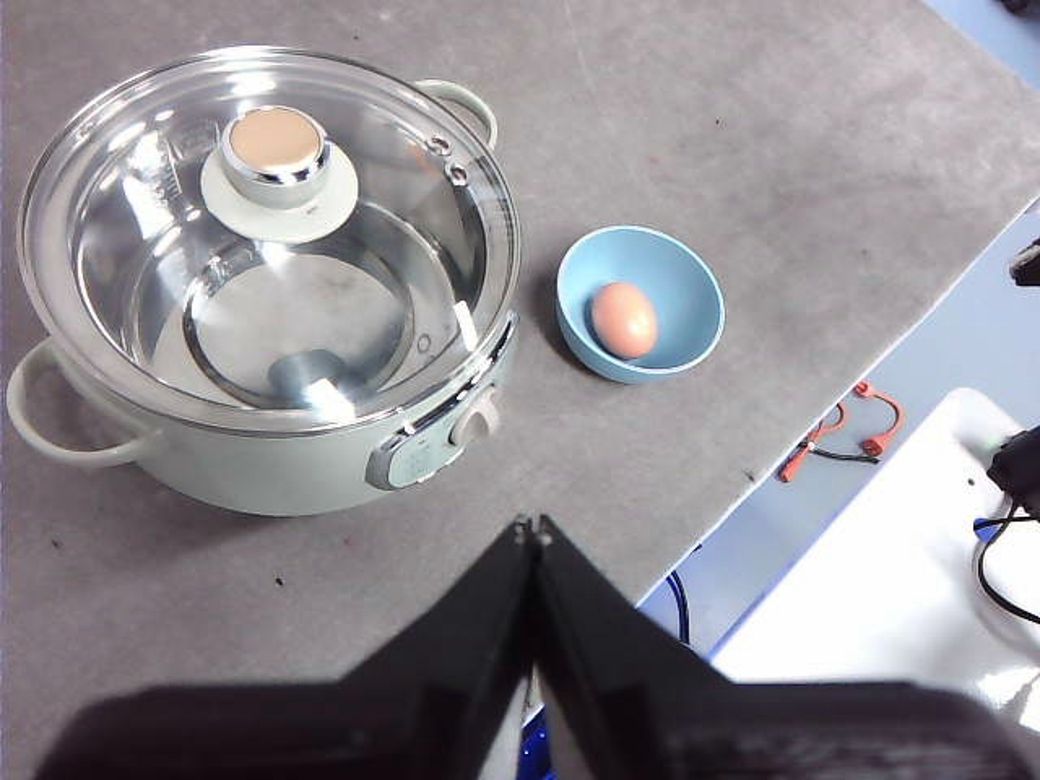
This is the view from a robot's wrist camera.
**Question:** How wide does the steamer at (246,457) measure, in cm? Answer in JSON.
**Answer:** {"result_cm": 23.0}

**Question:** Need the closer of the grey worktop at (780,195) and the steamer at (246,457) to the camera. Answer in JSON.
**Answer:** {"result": "steamer"}

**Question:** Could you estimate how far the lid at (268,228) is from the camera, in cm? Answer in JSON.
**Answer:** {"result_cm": 33.5}

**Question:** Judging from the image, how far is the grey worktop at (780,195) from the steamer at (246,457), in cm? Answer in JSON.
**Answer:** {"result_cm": 50.1}

